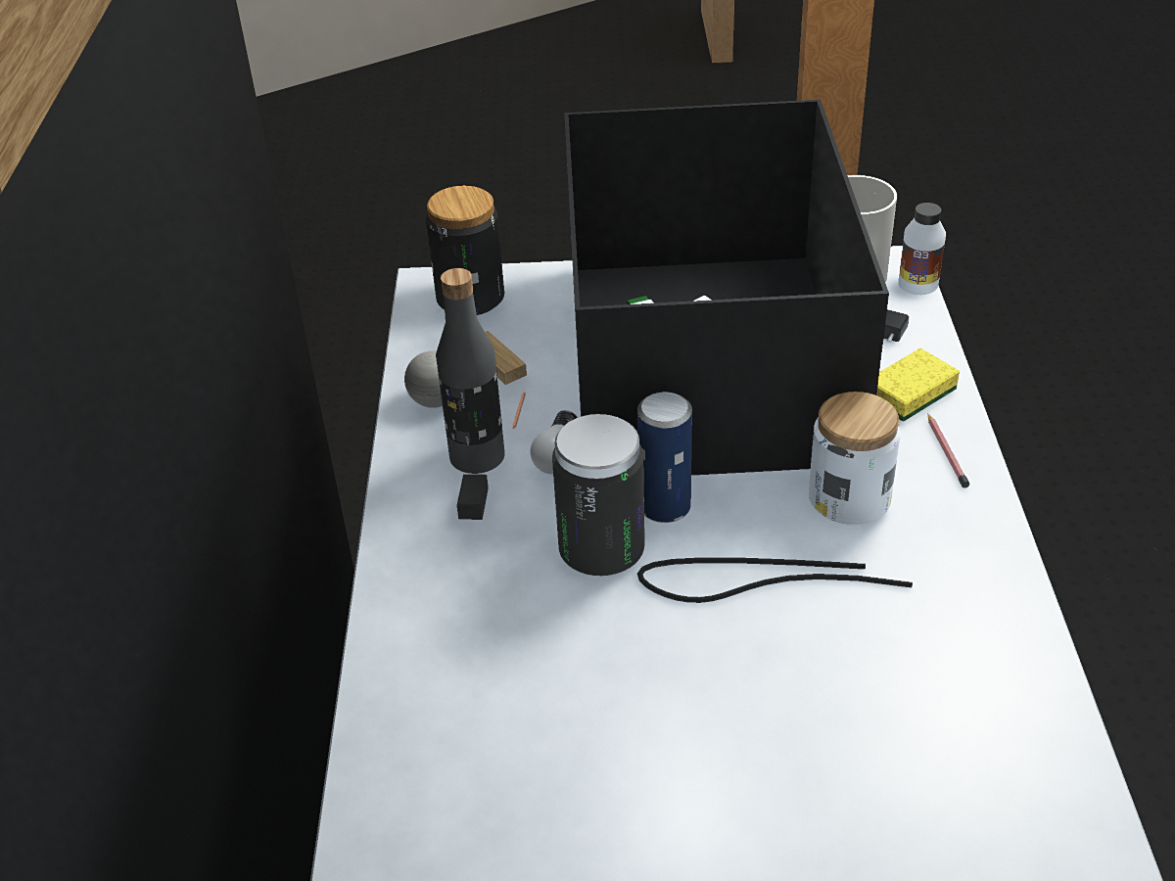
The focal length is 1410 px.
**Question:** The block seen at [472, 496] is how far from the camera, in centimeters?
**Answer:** 144 centimeters.

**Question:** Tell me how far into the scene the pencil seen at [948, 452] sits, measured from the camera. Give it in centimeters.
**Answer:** 149 centimeters.

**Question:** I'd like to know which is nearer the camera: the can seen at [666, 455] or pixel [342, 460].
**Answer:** The can seen at [666, 455].

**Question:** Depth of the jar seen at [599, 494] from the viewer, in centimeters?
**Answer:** 130 centimeters.

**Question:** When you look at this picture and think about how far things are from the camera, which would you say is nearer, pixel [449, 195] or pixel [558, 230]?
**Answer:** Pixel [449, 195].

